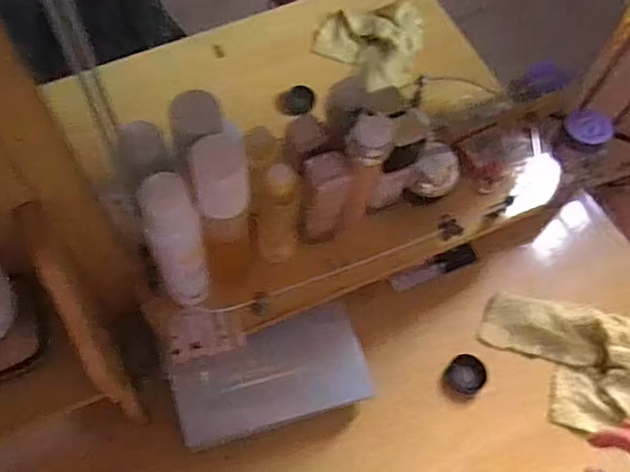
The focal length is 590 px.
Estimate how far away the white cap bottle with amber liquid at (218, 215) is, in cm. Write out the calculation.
Endpoints: (214, 133), (235, 282)
Physical size: about 12.4 cm
Apparent size = sqrt((235 - 214)^2 + (282 - 133)^2) = 150 px
Distance = focal length * physical size / apparent size = 590 * 12.4 / 150 = 48.8 cm
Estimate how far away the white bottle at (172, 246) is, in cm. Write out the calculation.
Endpoints: (157, 172), (193, 305)
Physical size: about 11.3 cm
Apparent size = sqrt((193 - 157)^2 + (305 - 172)^2) = 138 px
Distance = focal length * physical size / apparent size = 590 * 11.3 / 138 = 48.3 cm
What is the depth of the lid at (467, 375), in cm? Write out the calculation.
Endpoints: (479, 359), (452, 392)
Physical size: about 4.5 cm
Apparent size = sqrt((479 - 452)^2 + (392 - 359)^2) = 43 px
Distance = focal length * physical size / apparent size = 590 * 4.5 / 43 = 61.7 cm
